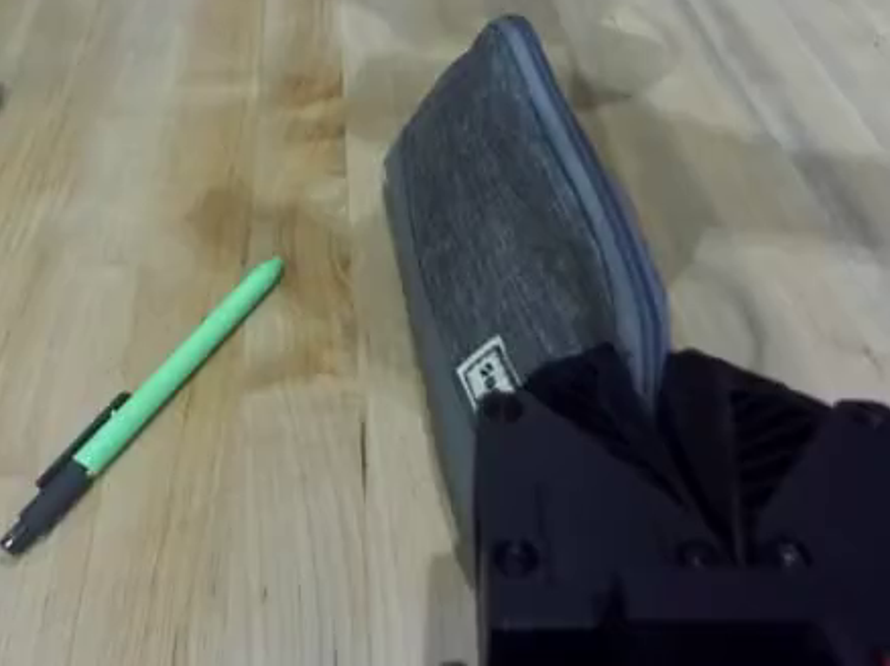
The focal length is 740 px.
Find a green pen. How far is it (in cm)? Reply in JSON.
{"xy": [68, 480], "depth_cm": 25.3}
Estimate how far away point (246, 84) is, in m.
0.410
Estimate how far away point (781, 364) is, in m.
0.302
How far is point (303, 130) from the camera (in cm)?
38.6
